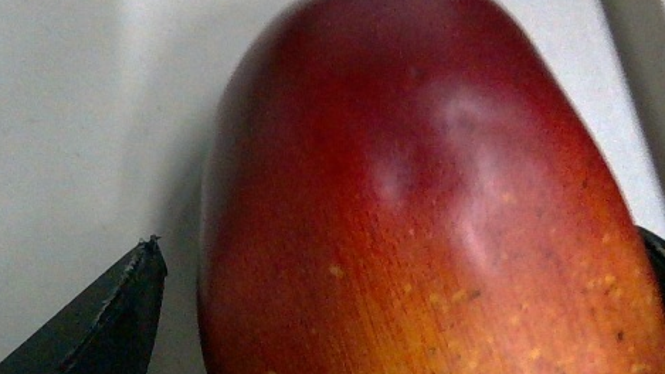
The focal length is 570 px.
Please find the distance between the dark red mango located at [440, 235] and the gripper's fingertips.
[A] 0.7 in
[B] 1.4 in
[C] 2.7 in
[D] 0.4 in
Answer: [B] 1.4 in
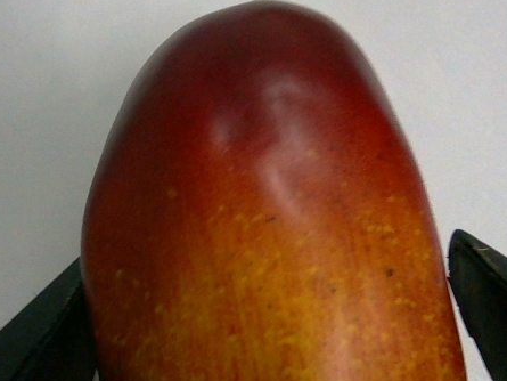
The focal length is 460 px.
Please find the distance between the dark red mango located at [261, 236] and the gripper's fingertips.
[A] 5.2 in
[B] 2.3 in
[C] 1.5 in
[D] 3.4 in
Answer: [C] 1.5 in
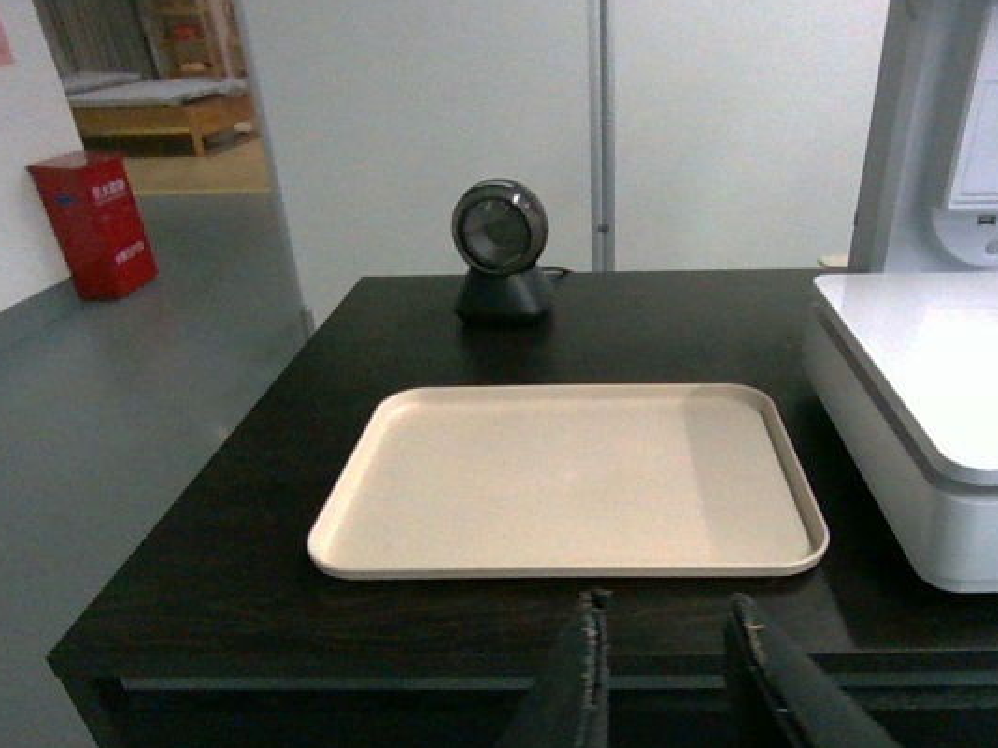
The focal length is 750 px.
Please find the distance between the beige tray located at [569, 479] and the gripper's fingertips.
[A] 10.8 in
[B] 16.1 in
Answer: [B] 16.1 in
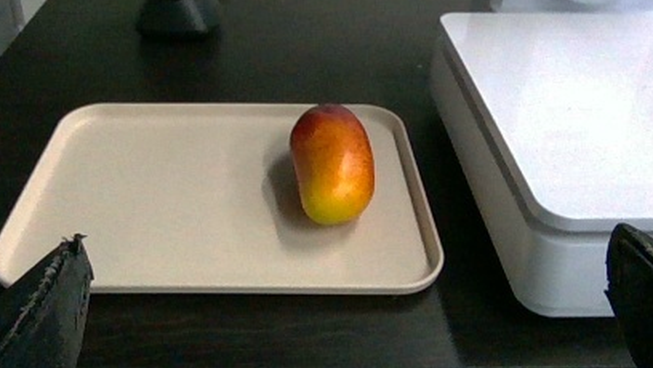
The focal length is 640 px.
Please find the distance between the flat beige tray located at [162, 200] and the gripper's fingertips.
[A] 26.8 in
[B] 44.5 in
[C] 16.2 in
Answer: [C] 16.2 in
